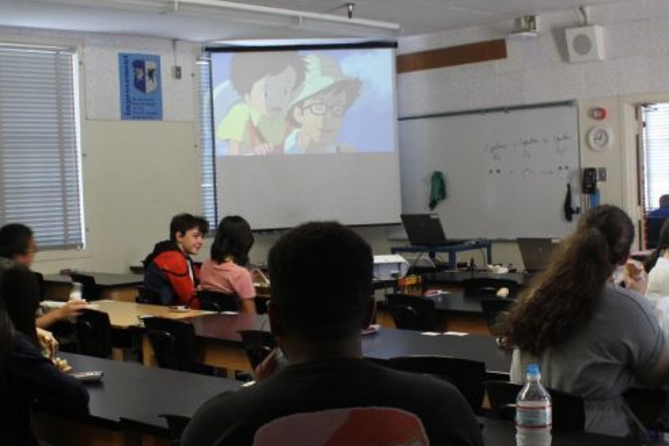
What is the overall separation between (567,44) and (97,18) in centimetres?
413

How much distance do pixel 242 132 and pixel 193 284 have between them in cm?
343

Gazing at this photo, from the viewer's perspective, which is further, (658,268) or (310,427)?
(658,268)

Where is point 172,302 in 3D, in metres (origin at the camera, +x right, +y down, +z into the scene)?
(-1.06, 0.52, 6.58)

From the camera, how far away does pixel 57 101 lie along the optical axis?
909 centimetres

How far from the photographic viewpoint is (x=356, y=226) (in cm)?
1029

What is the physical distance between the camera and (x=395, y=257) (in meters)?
7.87

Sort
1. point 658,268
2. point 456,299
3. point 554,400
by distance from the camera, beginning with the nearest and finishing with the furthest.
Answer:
1. point 554,400
2. point 658,268
3. point 456,299

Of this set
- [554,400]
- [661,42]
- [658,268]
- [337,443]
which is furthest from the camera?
[661,42]

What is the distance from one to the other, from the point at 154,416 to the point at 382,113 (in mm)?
7258

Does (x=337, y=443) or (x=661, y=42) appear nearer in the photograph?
(x=337, y=443)

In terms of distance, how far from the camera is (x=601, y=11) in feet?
29.0

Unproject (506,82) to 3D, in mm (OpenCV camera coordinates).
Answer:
(1671, -1364, 9659)

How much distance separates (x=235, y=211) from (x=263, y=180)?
1.34 ft

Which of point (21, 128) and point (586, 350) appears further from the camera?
point (21, 128)

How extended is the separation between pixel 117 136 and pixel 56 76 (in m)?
0.76

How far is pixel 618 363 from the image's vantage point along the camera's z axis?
2.99m

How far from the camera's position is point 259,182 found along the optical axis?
32.4 ft

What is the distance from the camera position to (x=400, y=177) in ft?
34.5

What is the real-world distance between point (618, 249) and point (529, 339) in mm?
499

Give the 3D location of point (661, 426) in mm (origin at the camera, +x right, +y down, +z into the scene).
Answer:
(1088, 676, 3265)

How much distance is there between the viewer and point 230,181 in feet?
32.2

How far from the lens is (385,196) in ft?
33.5
